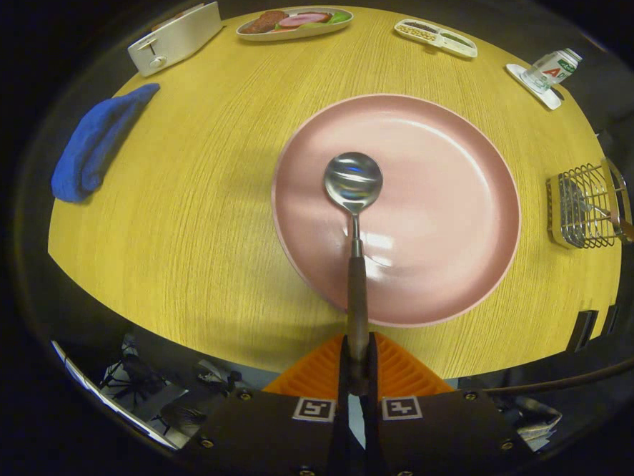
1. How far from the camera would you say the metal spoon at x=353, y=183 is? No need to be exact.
0.16m.
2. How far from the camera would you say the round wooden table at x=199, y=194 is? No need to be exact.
0.18m.
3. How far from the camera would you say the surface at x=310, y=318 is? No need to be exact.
0.17m.
